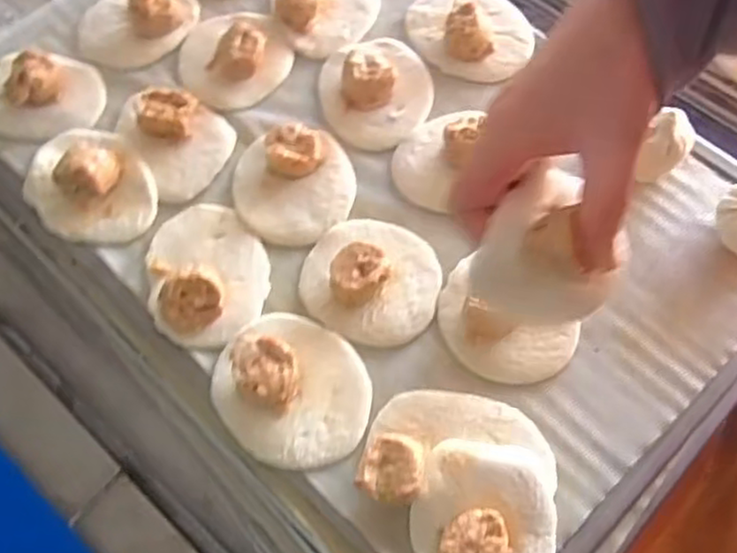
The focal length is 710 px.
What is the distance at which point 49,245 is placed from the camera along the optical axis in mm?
519

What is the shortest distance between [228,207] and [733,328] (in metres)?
0.364

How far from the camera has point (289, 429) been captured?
0.441 metres

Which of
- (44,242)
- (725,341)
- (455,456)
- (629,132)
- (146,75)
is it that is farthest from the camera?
(146,75)

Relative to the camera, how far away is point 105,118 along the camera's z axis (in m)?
0.567

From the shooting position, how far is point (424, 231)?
522 millimetres

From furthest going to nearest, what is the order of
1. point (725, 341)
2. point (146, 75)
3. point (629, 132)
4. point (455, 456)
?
point (146, 75), point (725, 341), point (455, 456), point (629, 132)

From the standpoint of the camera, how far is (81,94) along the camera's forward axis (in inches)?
22.49

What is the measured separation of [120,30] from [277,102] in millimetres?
144

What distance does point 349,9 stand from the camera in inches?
23.89

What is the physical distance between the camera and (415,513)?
0.415 metres

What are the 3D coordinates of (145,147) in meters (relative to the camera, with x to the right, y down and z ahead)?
(-0.167, -0.096, 0.540)

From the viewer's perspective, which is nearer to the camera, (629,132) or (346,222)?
(629,132)

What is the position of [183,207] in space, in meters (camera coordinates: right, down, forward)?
(-0.136, -0.051, 0.530)

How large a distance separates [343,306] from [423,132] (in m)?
0.158

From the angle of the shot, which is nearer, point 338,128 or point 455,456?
point 455,456

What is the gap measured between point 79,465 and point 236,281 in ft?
0.642

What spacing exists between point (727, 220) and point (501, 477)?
235mm

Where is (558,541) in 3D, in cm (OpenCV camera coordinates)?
(11.4, 16.0, 41.7)

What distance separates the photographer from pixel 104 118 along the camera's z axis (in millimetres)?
567

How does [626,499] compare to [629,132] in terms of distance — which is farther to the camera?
[626,499]

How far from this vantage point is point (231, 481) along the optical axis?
0.463 m

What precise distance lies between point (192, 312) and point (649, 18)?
31.8 centimetres
